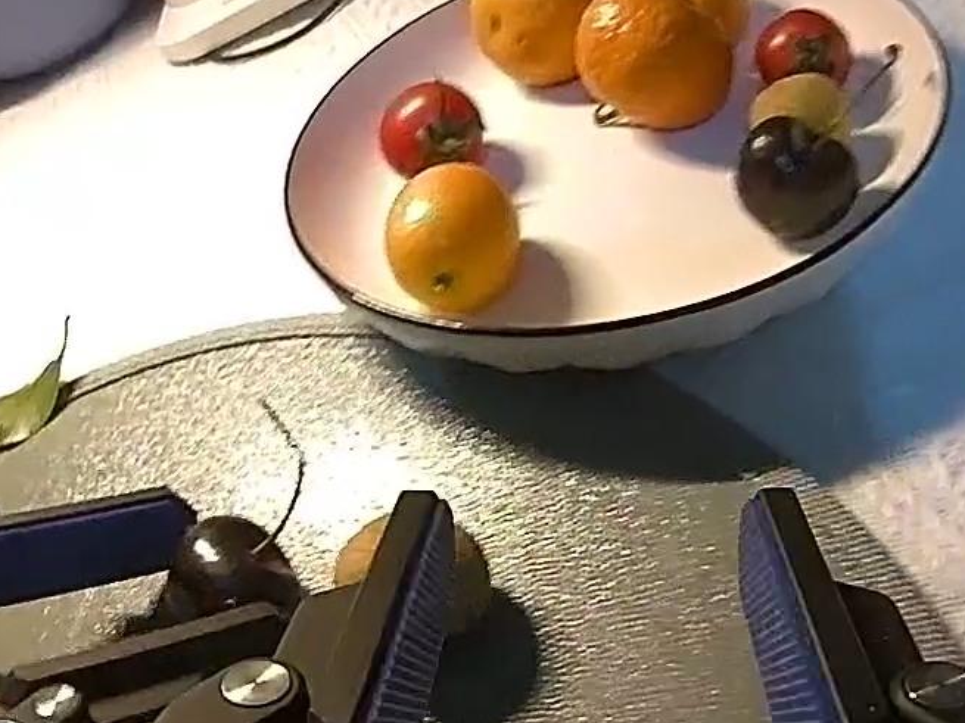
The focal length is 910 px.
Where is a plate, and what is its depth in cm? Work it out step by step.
Position in the image: (644, 246)
Edges: (293, 231), (948, 97)
Span in pixels = √((948 − 293)² + (231 − 97)²) = 669 px
True span ≈ 16.5 cm
Depth = focal length × true span / span in pixels = 910 × 16.5 / 669 = 22.4 cm
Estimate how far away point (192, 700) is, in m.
0.07
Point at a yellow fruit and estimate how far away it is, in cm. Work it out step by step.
Position in the image: (455, 220)
Edges: (385, 237), (519, 237)
Span in pixels = 519 − 385 = 134 px
True span ≈ 3.1 cm
Depth = focal length × true span / span in pixels = 910 × 3.1 / 134 = 21.1 cm
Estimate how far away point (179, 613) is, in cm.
16.3
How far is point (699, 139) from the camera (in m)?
0.25
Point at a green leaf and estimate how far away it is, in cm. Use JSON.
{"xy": [21, 413], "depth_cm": 22.7}
